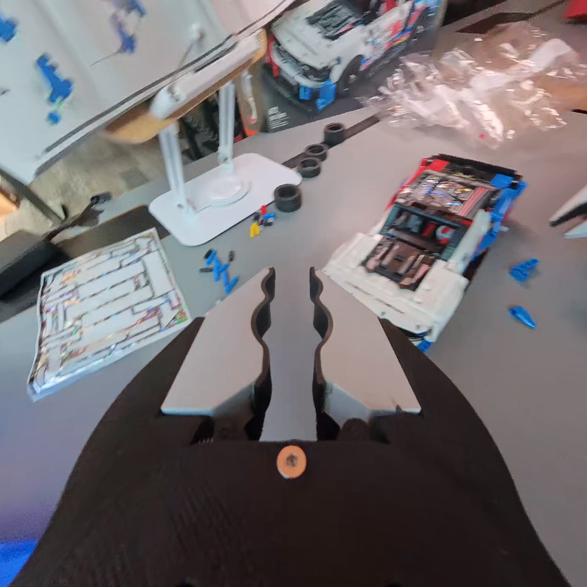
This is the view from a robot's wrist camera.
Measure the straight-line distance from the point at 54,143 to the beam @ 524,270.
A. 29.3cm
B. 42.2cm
B.
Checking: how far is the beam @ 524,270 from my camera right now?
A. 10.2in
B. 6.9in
A.
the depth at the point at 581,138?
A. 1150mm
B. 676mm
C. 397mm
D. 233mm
C.
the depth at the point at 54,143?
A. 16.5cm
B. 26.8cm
A.
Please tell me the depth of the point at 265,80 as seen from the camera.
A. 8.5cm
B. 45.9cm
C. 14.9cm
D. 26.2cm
B.
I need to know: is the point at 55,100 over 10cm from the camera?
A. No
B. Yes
B.
